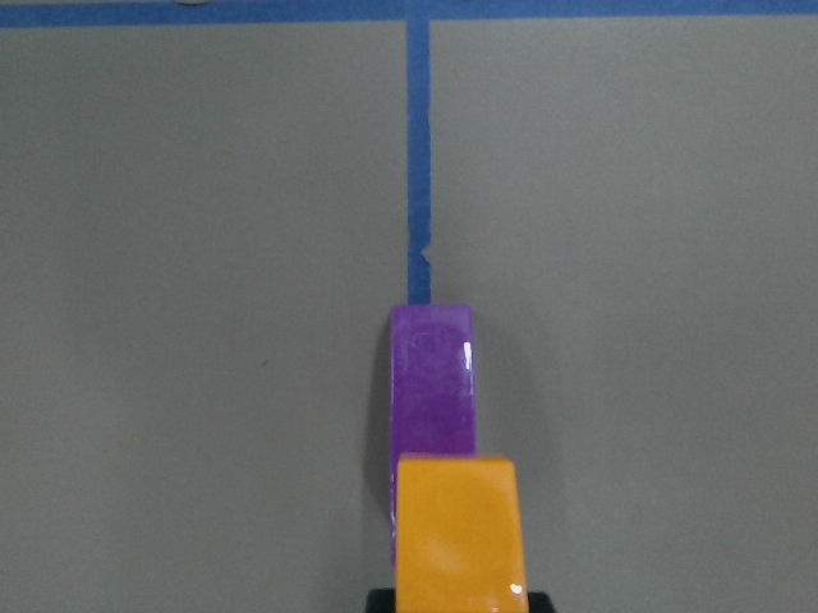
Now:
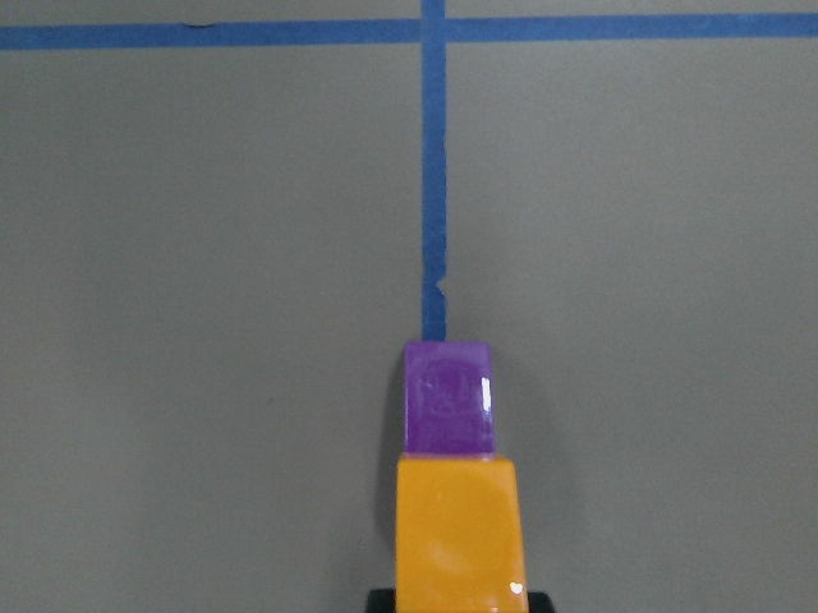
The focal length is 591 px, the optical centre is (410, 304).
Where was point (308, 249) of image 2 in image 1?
[299, 219]
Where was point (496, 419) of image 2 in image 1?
[477, 377]
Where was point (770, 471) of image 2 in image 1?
[736, 427]
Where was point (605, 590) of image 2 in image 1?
[581, 539]
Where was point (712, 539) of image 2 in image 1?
[681, 491]
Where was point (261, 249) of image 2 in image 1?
[253, 219]
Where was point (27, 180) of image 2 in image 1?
[27, 154]
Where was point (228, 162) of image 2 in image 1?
[221, 136]
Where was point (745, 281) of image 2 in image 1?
[714, 248]
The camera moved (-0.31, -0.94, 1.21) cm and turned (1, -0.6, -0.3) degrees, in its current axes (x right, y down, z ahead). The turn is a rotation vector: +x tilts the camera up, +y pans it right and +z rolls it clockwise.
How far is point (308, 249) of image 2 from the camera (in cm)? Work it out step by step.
Match in image 1: (299, 219)
Lens distortion: small
With the camera's turn undone = (299, 219) rotated by (-1, 0.6, 0.3) degrees = (306, 229)
Shift in y = 229 - 249 = -20 px
Pixels from centre = 229 - 304 = -75 px
Depth = (focal length * move down - pixels from centre * move ahead) / shift = (591 * (-0.94) - (-75) * 1.21) / (-20) = (-555.54 - (-90.75)) / (-20) = -464.79 / (-20) = 23.2 cm
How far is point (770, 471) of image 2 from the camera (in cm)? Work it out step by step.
Match in image 1: (736, 427)
Lens distortion: small
With the camera's turn undone = (736, 427) rotated by (-1, 0.6, 0.3) degrees = (745, 440)
Shift in y = 440 - 471 = -31 px
Pixels from centre = 440 - 304 = 136 px
Depth = (focal length * move down - pixels from centre * move ahead) / shift = (591 * (-0.94) - 136 * 1.21) / (-31) = (-555.54 - 164.56) / (-31) = -720.1 / (-31) = 23.2 cm
